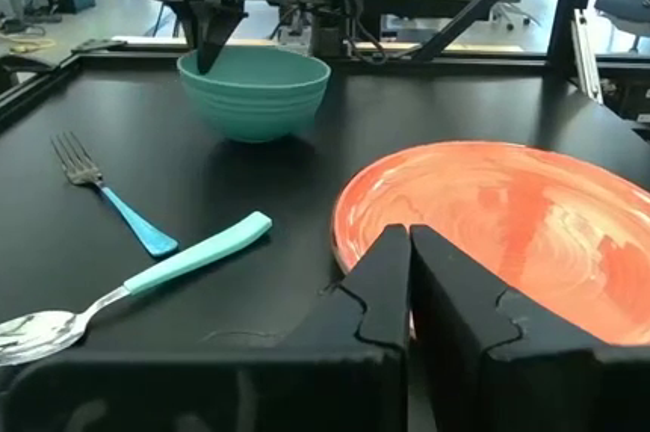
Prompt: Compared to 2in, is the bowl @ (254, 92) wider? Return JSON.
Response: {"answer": true}

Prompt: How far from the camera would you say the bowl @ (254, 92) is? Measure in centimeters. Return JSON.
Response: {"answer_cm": 44}

